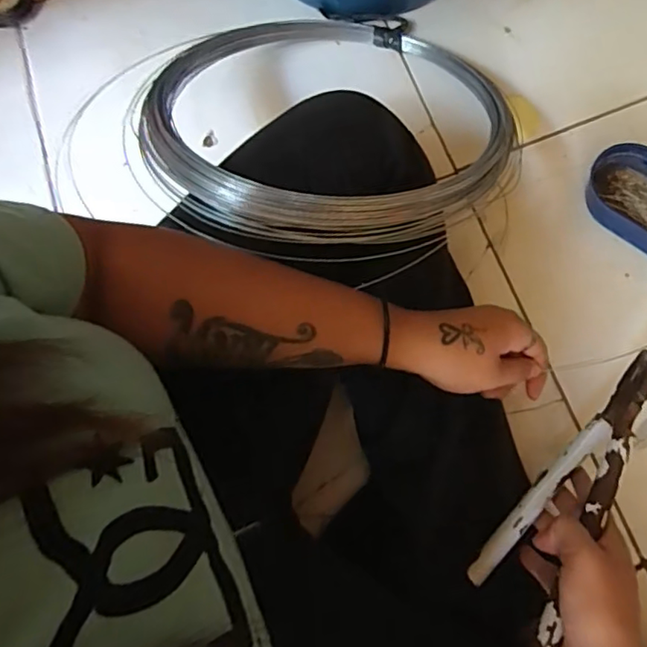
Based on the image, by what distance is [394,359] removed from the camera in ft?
1.220

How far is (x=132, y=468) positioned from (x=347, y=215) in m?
0.241

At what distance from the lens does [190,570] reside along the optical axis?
0.821 ft

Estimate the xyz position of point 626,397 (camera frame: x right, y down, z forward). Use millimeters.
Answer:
(229, 54, 405)

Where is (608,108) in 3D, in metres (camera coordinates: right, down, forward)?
(0.318, -0.240, 0.556)

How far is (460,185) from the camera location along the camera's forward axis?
0.438m

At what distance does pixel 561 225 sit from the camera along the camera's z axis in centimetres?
54.6

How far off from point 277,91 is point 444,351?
40.5 centimetres

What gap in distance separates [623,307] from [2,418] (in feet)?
1.622

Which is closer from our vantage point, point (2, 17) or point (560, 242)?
point (560, 242)

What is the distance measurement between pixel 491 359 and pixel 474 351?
0.051ft

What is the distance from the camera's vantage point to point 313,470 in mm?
555

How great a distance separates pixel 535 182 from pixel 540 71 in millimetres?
143

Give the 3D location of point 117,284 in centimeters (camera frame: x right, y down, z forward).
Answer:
(-10.7, -2.7, 34.8)

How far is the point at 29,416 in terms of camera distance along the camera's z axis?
223 mm

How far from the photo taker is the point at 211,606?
0.245 metres

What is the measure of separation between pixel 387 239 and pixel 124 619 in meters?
0.281

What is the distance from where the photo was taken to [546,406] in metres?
0.522

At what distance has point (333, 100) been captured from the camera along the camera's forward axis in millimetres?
484
